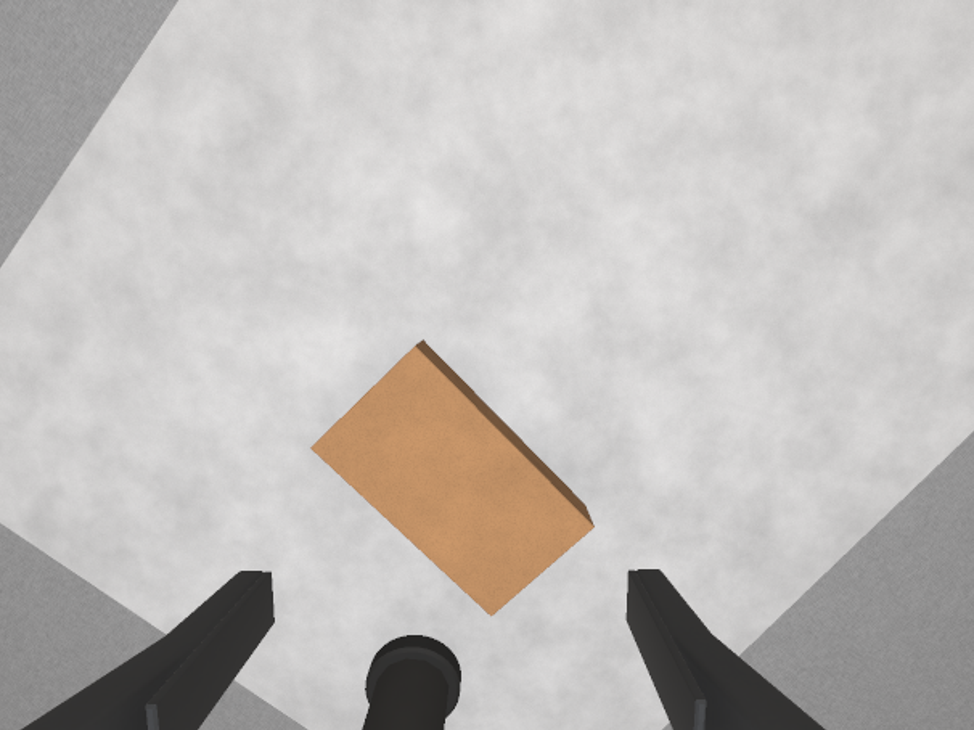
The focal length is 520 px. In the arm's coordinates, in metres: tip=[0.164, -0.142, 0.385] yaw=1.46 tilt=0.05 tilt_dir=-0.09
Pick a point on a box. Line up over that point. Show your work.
Box: pixel (455, 479)
Where the gripper would land: (483, 368)
Gap right in the picture ~ -0.022 m
Gap up in the picture ~ -0.084 m
Picture right, in the arm's axes = (cos(yaw), sin(yaw)) = (cos(1.46), sin(1.46)) = (0.111, 0.994)
Picture up, in the arm's axes = (-sin(yaw), cos(yaw)) = (-0.994, 0.111)
Move = gap right * picture right + gap up * picture up = -0.022 * (0.111, 0.994) + (-0.084) * (-0.994, 0.111) = (0.081, -0.031) m
Goal = tip + move = (0.164, -0.142) + (0.081, -0.031) = (0.245, -0.173) m
Length of the move = sqrt(0.081**2 + (-0.031)**2) = 0.087 m
Lined up to begin with (within 0.02 m)? 0.087 >= 0.02, so no
